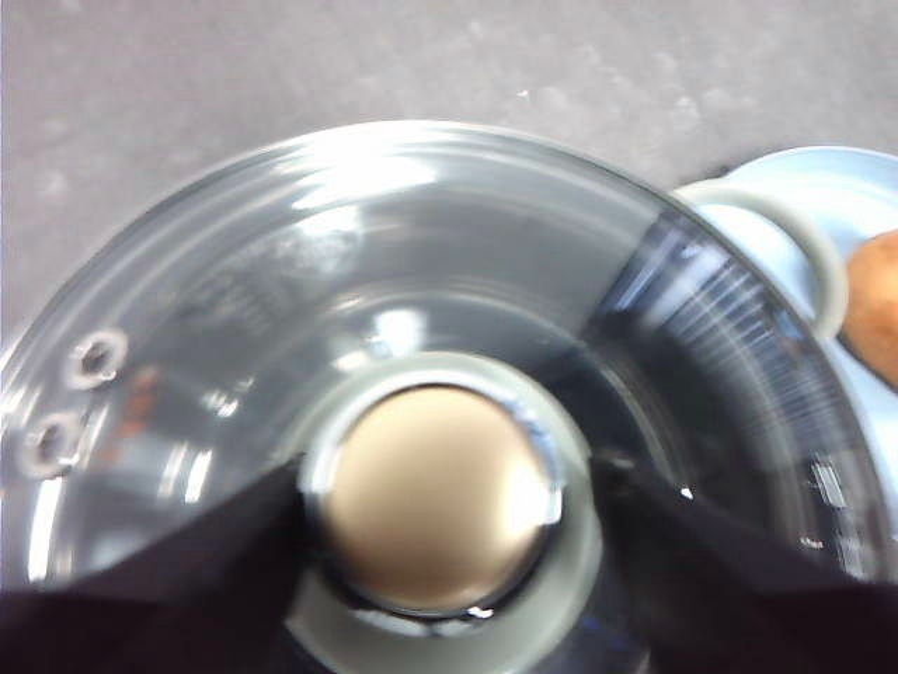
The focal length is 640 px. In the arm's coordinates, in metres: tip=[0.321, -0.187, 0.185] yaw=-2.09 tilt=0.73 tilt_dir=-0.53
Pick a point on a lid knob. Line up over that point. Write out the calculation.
Lid knob: pixel (438, 494)
Where the gripper would land: (458, 466)
Gap right in the picture ≈ -0.004 m
Gap up in the picture ≈ -0.008 m
Picture right, in the arm's axes = (cos(yaw), sin(yaw)) = (cos(-2.09), sin(-2.09)) = (-0.496, -0.868)
Picture up, in the arm's axes = (-sin(yaw), cos(yaw)) = (0.868, -0.496)
Move = gap right × picture right + gap up × picture up = -0.004 × (-0.496, -0.868) + (-0.008) × (0.868, -0.496) = (-0.005, 0.007) m
Target = tip + move = (0.321, -0.187) + (-0.005, 0.007) = (0.316, -0.180) m
Length of the move = √((-0.005)² + 0.007²) = 0.009 m
Lined up before the move (within 0.02 m)? 0.009 < 0.02, so yes
